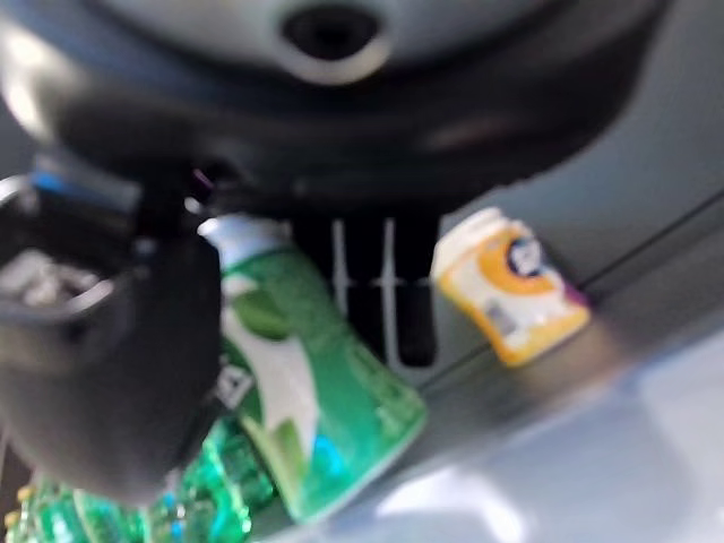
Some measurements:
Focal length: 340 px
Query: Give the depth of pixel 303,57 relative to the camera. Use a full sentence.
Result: Pixel 303,57 sits 4 cm from the camera.
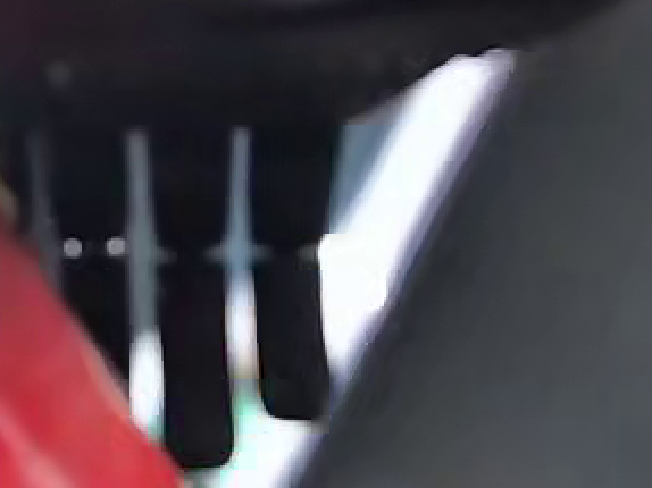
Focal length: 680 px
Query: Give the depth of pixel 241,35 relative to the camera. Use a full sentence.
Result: Pixel 241,35 sits 6 cm from the camera.
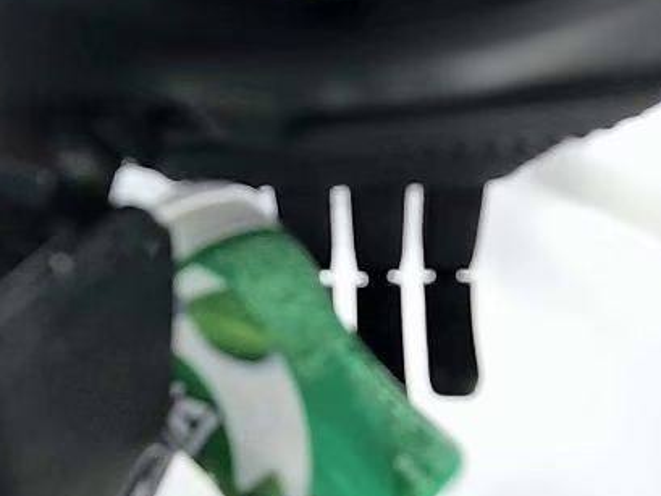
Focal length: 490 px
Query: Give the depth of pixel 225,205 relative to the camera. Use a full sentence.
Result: Pixel 225,205 sits 10 cm from the camera.
